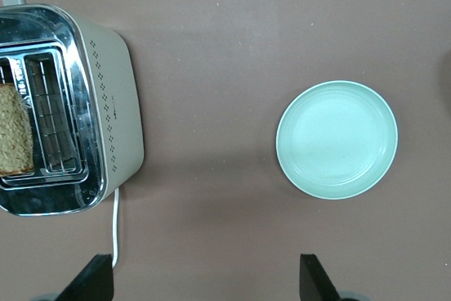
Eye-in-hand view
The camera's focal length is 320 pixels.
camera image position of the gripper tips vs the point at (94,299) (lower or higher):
higher
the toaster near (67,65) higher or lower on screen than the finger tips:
higher
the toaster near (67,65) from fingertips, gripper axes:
left 6.8 inches / up 5.1 inches / forward 8.0 inches
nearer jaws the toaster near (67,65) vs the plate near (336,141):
the toaster
